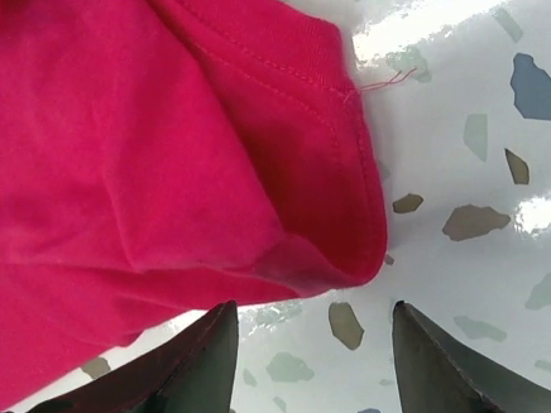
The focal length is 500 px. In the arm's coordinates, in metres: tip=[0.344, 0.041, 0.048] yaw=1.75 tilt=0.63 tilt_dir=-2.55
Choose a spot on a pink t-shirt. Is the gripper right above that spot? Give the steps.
Pink t-shirt: at (138, 150)
Spot straight below the gripper: (329, 294)
Offset right in the picture: about -0.067 m
Offset up in the picture: about 0.045 m
Picture right, in the arm's axes = (cos(yaw), sin(yaw)) = (cos(1.75), sin(1.75)) = (-0.178, 0.984)
Picture up, in the arm's axes = (-sin(yaw), cos(yaw)) = (-0.984, -0.178)
Move = offset right * picture right + offset up * picture up = -0.067 * (-0.178, 0.984) + 0.045 * (-0.984, -0.178) = (-0.032, -0.074) m
Target = tip + move = (0.344, 0.041) + (-0.032, -0.074) = (0.312, -0.033) m
Distance to move = sqrt((-0.032)^2 + (-0.074)^2) = 0.081 m
Lined up (within 0.02 m)? 0.081 >= 0.02, so no
